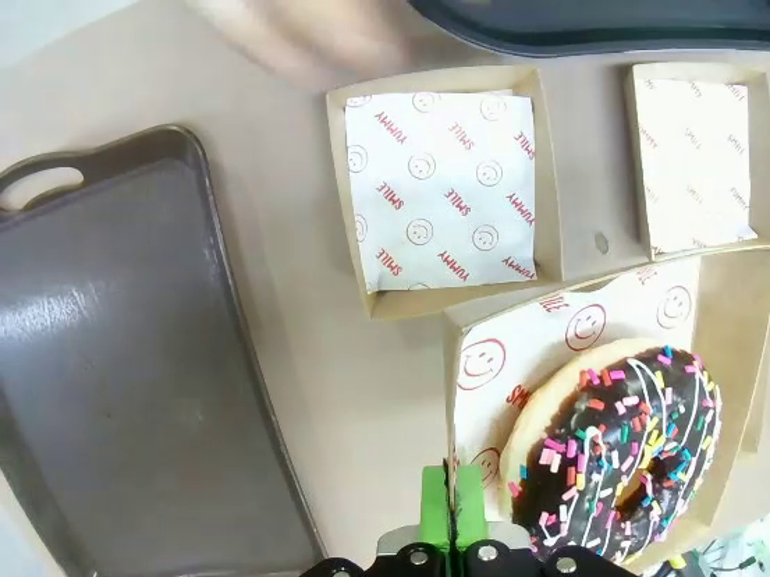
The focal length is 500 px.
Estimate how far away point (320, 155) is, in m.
0.304
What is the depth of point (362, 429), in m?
0.374
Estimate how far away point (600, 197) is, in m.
0.339
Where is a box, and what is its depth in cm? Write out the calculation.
Pixel: (387, 305)
Edges: (342, 207), (555, 171)
Apparent span = sqrt((555 - 342)**2 + (207 - 171)**2) = 216 px
True span ~ 14.1 cm
Distance from the camera = focal length * true span / apparent span = 500 * 14.1 / 216 = 32.6 cm
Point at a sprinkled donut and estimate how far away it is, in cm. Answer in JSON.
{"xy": [607, 453], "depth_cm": 15.6}
